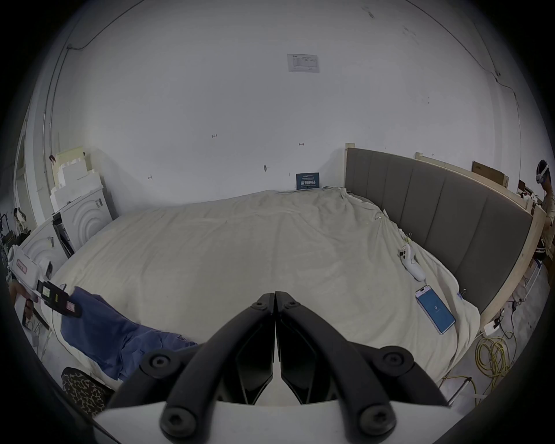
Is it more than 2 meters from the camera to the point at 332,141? nope
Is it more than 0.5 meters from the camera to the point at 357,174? yep
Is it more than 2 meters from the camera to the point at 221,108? nope
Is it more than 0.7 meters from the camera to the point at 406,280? nope
